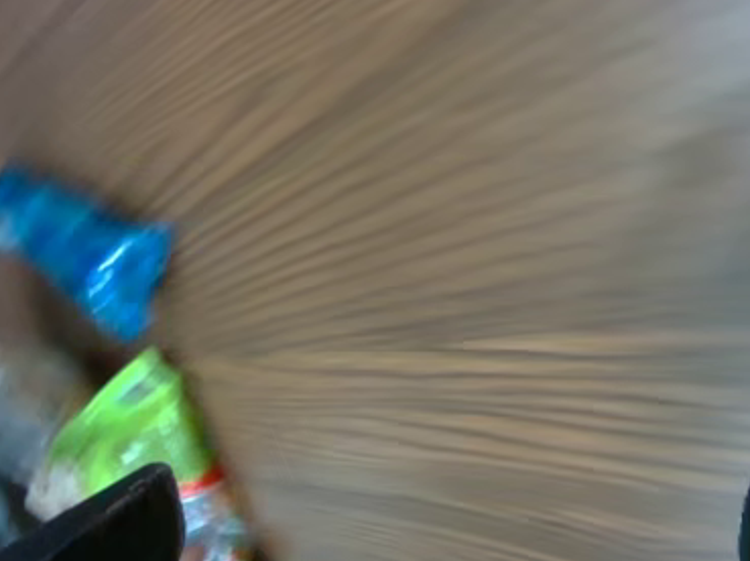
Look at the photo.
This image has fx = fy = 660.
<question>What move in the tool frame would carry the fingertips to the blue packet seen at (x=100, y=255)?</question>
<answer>19.4 cm to the left, 7.4 cm down, 25.0 cm forward</answer>
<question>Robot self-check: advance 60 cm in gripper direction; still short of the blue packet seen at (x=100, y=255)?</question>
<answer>no</answer>
